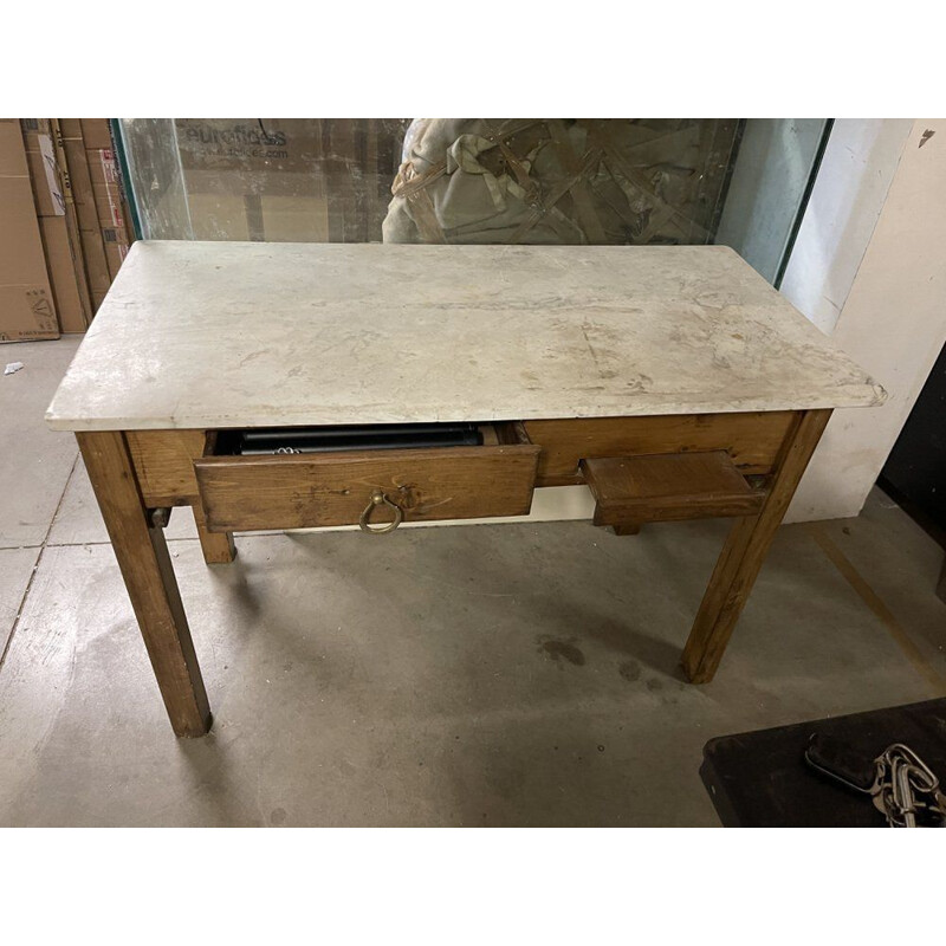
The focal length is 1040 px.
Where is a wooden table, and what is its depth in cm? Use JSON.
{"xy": [444, 354], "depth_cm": 165.4}
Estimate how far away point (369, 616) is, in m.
2.159
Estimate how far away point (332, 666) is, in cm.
204.8
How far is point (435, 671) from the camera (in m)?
2.053
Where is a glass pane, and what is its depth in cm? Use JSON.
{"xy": [472, 180], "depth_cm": 203.2}
